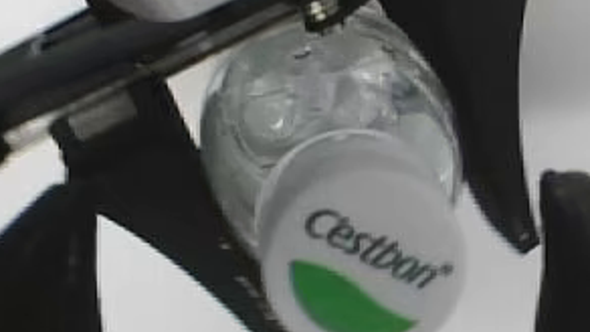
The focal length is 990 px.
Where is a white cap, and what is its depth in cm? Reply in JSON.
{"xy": [356, 227], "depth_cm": 14.8}
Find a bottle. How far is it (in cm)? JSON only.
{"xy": [370, 288], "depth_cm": 14.9}
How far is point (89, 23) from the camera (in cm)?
19.7
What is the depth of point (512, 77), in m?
0.21
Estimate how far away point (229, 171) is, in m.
0.20
